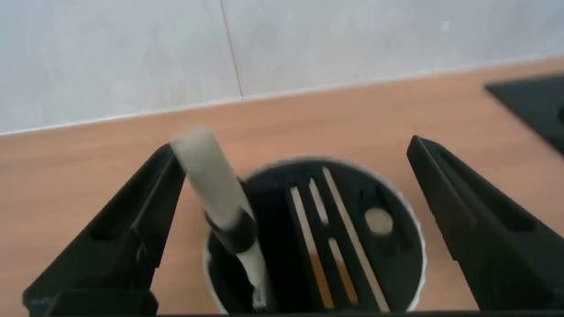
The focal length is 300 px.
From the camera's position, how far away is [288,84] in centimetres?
67.5

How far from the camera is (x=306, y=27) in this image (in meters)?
0.59

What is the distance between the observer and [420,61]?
0.67m

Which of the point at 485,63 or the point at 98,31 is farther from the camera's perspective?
the point at 485,63

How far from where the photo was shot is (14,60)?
572 millimetres

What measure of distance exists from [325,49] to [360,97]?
131 millimetres

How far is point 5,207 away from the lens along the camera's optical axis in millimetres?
473

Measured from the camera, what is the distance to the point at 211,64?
2.051 feet

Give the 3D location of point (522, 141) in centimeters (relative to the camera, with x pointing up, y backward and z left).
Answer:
(3.1, -53.1, -43.2)

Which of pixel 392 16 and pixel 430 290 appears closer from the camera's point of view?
pixel 430 290

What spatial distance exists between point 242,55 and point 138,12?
207 millimetres

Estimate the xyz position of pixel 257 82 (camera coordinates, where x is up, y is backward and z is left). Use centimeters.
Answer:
(17.0, -66.5, 5.7)

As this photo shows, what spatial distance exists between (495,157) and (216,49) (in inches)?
21.84

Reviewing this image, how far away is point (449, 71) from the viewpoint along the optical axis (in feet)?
2.28

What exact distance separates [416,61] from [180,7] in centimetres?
51.1

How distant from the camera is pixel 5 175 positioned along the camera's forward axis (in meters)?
0.53

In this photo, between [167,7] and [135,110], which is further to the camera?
[135,110]

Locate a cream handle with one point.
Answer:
(210, 179)
